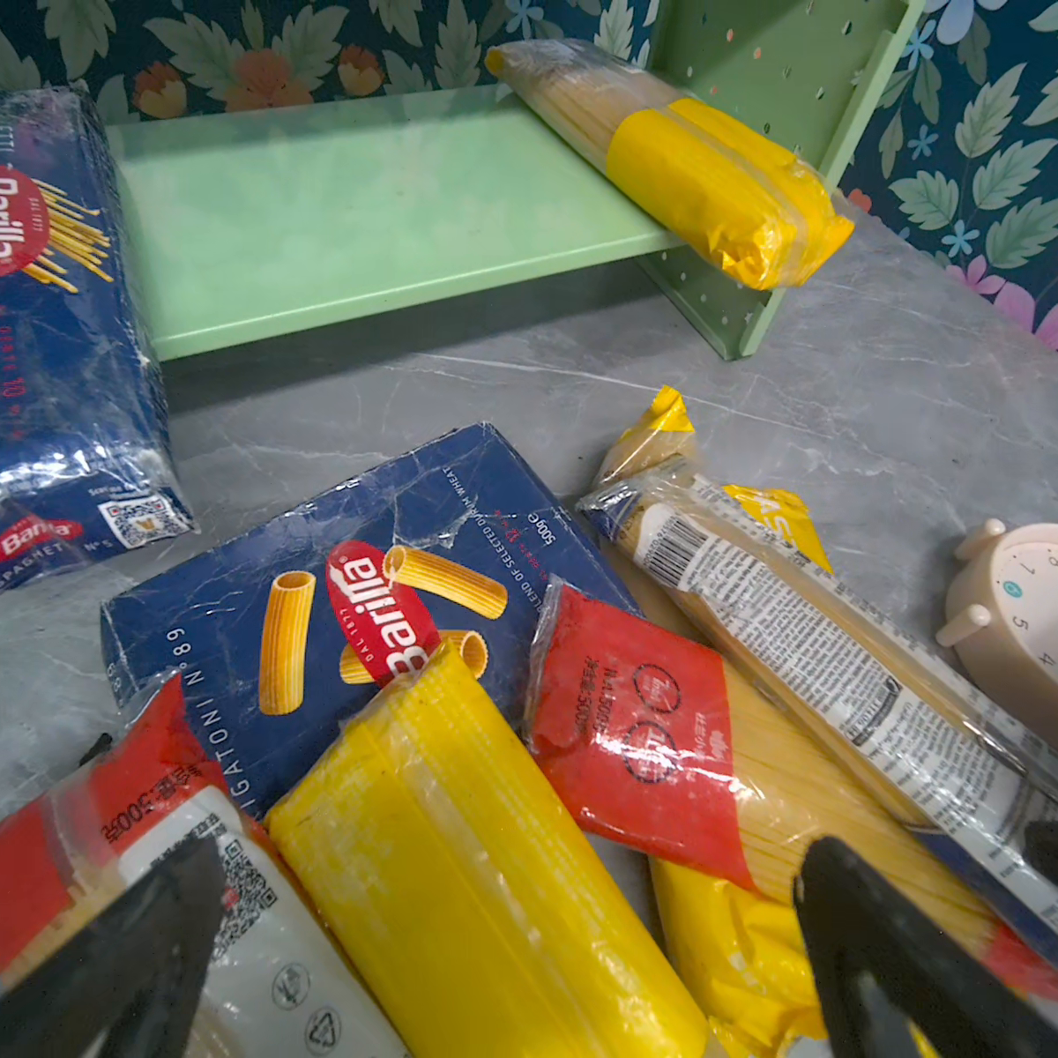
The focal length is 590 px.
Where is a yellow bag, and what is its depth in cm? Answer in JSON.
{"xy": [711, 178], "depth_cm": 29.4}
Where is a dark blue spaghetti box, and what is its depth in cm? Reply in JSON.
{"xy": [47, 468], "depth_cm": 16.7}
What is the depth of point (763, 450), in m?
0.422
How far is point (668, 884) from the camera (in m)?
0.232
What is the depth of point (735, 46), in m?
0.396
